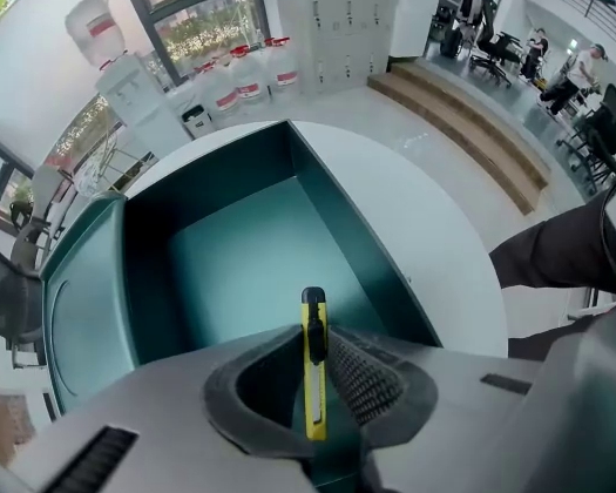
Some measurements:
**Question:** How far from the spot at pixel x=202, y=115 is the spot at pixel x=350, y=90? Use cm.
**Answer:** 142.8 cm

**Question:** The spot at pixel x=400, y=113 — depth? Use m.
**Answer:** 1.248 m

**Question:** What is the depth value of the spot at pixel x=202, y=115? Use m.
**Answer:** 1.131 m

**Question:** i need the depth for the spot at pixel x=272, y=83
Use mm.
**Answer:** 1261 mm

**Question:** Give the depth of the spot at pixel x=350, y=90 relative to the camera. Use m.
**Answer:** 1.411 m

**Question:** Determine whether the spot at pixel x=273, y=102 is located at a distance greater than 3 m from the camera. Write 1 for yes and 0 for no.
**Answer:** 0

